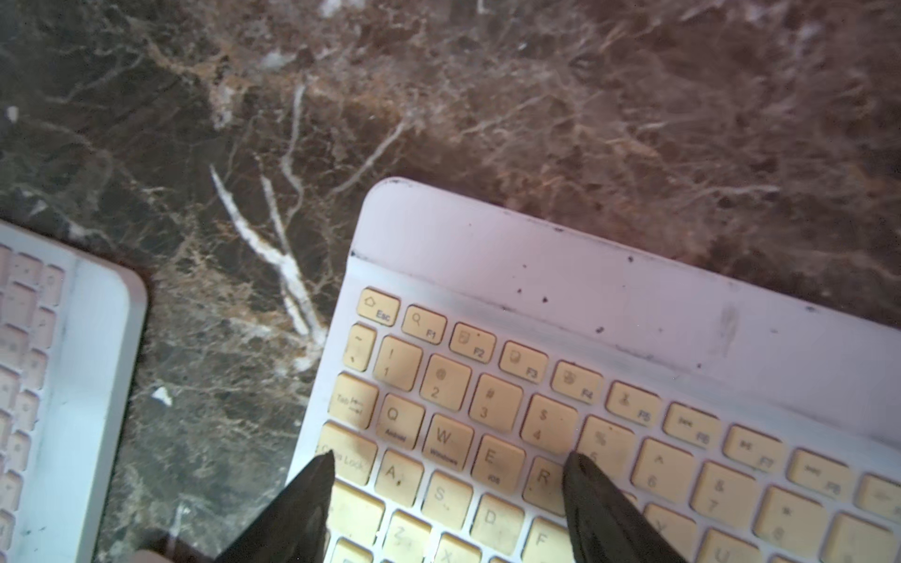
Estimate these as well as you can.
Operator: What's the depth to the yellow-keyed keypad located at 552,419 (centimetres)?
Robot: Approx. 9.3 cm.
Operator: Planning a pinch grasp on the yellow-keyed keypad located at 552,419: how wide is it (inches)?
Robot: Approx. 0.6 in.
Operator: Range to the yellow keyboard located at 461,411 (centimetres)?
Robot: Approx. 9.7 cm.
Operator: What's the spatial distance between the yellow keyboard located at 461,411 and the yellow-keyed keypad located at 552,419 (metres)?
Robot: Approx. 0.027 m.
